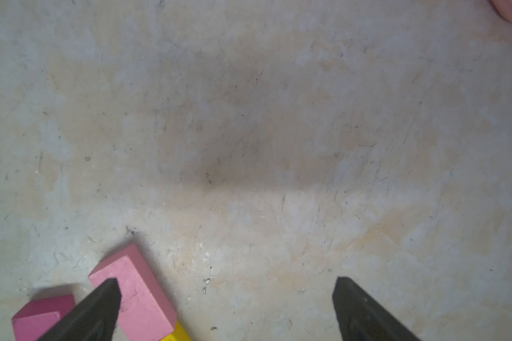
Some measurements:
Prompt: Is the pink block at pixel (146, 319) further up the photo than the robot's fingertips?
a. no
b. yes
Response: a

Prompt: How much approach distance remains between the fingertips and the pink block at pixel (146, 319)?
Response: 1.9 cm

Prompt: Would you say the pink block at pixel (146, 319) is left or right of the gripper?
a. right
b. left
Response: b

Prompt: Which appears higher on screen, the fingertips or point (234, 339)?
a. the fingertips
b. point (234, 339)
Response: a

